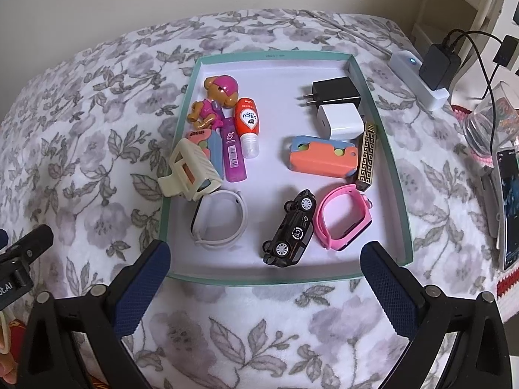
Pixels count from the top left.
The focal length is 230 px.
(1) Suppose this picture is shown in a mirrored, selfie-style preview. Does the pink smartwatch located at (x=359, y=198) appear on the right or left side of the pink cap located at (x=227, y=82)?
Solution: left
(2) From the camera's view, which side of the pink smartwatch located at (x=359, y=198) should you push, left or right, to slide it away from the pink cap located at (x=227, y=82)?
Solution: left
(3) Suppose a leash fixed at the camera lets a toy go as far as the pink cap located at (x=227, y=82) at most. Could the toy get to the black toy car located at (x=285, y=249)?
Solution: yes
